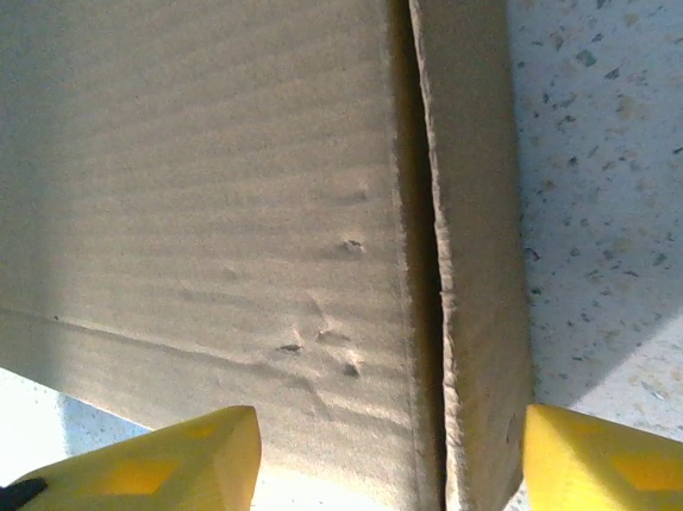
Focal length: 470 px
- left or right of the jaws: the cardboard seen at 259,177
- Left!
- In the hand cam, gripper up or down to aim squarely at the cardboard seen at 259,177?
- The answer is up.
